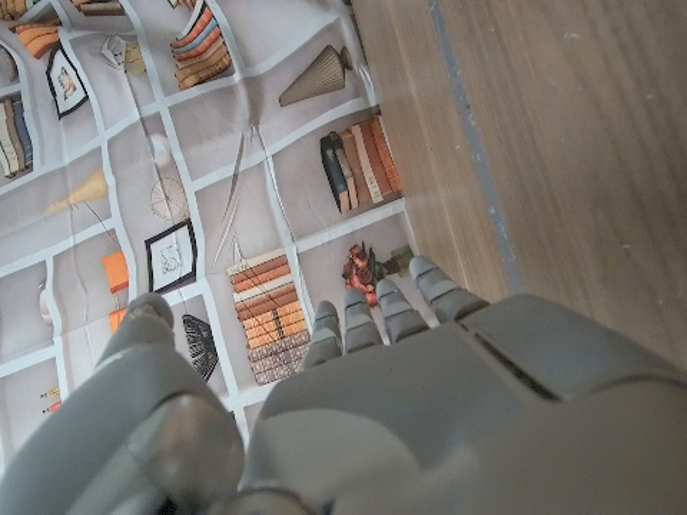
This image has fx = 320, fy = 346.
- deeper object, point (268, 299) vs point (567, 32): point (268, 299)
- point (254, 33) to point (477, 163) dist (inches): 20.6
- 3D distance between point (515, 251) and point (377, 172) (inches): 12.9
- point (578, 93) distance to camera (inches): 5.9
